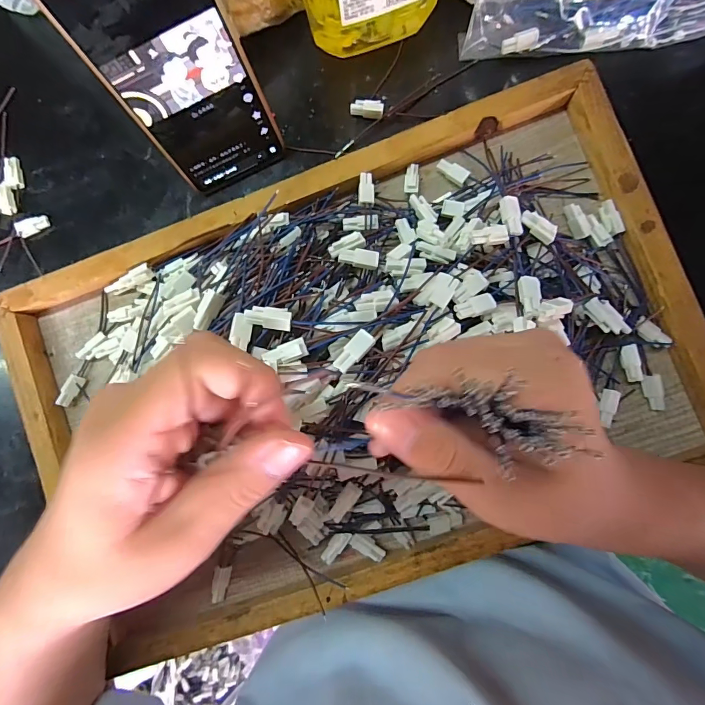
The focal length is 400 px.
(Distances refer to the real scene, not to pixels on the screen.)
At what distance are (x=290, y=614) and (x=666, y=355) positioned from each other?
12.78 inches

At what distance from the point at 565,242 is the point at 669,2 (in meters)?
0.19

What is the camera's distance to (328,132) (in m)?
0.32

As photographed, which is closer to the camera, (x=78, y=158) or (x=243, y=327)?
(x=243, y=327)

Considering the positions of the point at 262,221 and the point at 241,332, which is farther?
the point at 262,221

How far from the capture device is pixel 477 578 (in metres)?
0.29

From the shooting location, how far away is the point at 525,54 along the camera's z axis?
0.31 meters

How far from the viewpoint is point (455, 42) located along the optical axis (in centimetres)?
31.3

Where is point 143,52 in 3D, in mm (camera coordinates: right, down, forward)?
(-117, -167, 223)

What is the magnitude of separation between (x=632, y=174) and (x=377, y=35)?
0.22 m

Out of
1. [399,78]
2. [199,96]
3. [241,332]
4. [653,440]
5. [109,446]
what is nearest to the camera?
[109,446]

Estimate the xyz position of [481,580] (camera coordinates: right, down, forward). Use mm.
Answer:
(94, 167, 292)

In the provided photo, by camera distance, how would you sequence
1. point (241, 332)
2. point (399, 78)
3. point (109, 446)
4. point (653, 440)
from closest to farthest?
point (109, 446), point (241, 332), point (653, 440), point (399, 78)

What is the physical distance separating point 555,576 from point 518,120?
34.2 cm

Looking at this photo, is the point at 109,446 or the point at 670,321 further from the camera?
the point at 670,321

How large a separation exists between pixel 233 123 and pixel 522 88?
0.733ft

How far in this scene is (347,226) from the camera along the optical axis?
28.9 cm

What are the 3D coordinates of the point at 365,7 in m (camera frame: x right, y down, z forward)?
(0.009, -0.239, 0.276)

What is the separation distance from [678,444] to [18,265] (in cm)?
54.0

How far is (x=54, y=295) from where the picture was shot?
0.32m

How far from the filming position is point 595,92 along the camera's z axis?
28.4 centimetres

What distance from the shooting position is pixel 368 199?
287mm

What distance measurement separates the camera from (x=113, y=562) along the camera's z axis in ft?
0.45
